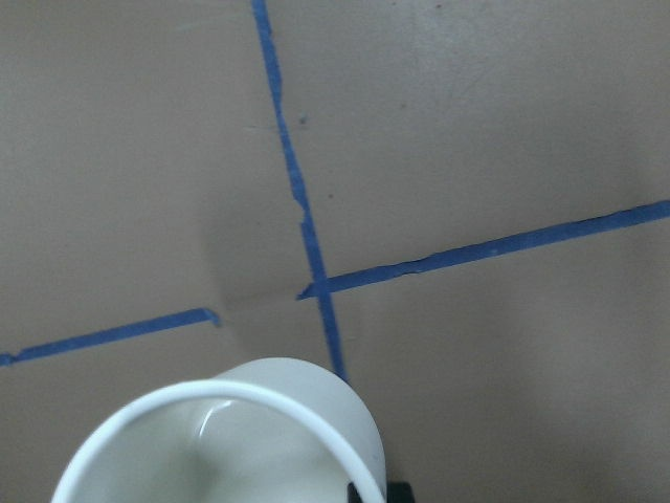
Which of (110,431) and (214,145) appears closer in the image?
(110,431)

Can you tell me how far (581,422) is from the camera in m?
0.28

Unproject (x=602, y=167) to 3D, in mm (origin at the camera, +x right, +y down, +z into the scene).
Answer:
(155, -48, 282)

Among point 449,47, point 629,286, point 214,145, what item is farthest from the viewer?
point 214,145

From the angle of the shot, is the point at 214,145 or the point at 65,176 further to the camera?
the point at 65,176

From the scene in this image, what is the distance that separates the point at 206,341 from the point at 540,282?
0.741 feet

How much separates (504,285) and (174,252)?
22.8cm

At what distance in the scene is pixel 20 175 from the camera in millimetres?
386

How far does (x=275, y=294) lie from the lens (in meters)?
0.33

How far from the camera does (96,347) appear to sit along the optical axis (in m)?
0.37

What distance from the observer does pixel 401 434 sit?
309mm

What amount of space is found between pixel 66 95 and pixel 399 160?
10.48 inches

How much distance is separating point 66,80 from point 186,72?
0.11 m

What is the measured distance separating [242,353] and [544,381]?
196 mm

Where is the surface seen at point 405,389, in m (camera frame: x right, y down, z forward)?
(0.044, 0.089, 0.309)

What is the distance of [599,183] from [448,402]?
0.16m

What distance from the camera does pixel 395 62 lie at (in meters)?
0.31

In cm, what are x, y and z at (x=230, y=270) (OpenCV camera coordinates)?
(-7.4, 1.5, 34.0)

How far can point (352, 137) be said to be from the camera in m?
0.32

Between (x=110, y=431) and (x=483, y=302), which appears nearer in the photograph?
(x=110, y=431)

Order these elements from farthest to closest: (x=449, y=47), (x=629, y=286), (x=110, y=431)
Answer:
(x=449, y=47) > (x=629, y=286) > (x=110, y=431)

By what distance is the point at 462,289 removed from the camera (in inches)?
11.84

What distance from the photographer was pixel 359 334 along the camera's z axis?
1.039 feet
